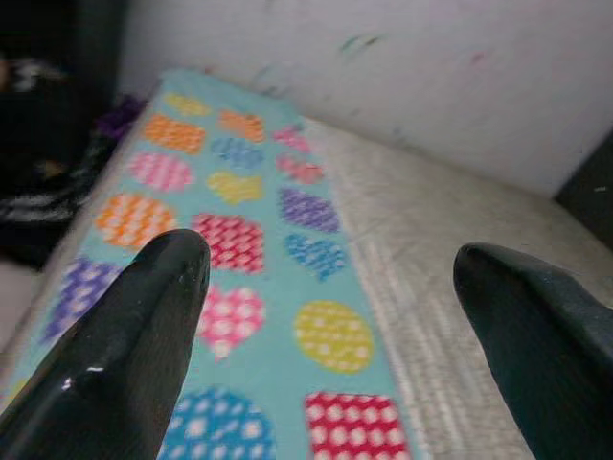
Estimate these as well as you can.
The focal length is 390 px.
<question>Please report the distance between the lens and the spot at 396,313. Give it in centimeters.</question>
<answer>70.0 cm</answer>
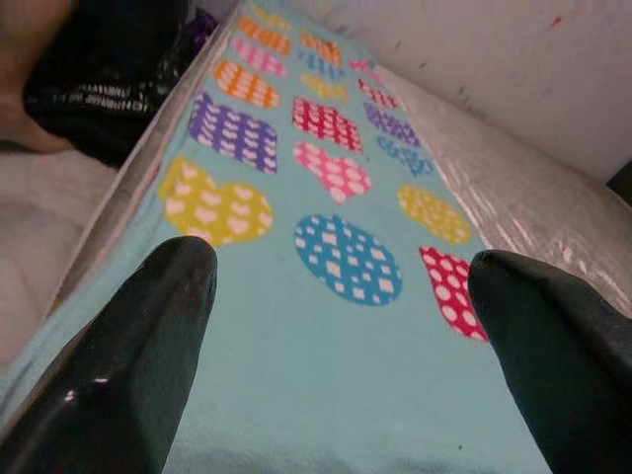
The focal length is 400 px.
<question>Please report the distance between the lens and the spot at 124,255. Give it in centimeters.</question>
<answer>29.3 cm</answer>
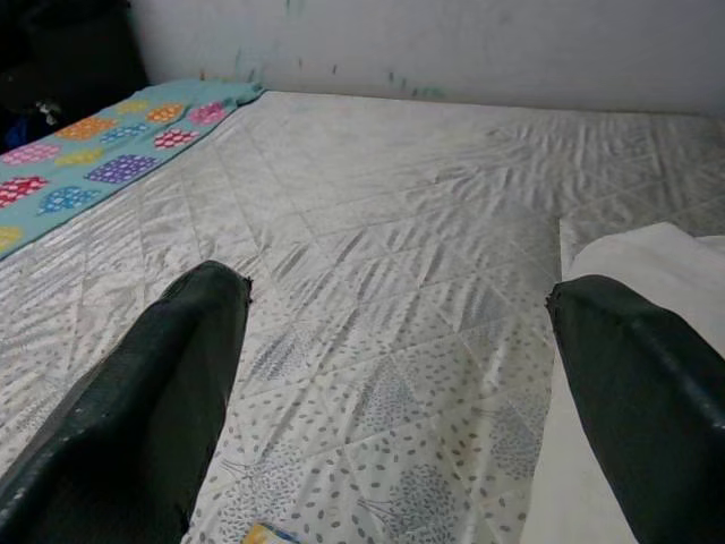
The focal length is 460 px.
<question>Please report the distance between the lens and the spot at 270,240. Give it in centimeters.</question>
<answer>78.9 cm</answer>
